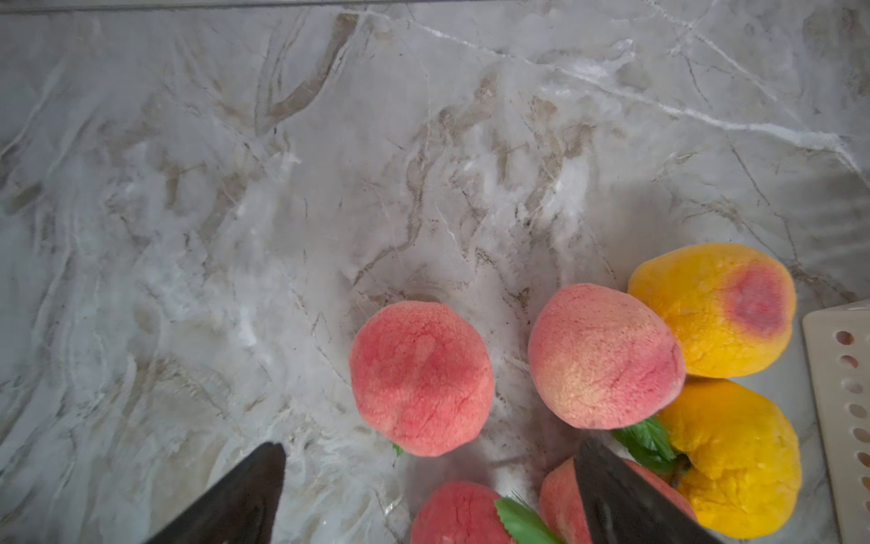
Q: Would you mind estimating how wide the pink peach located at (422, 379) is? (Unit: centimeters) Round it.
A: 6cm.
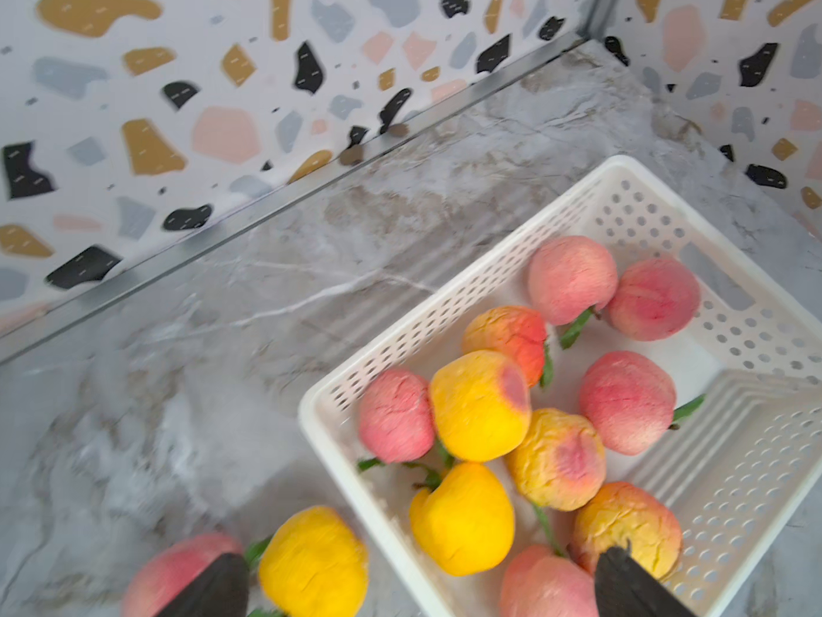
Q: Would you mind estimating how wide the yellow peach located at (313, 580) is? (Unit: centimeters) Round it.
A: 7cm.
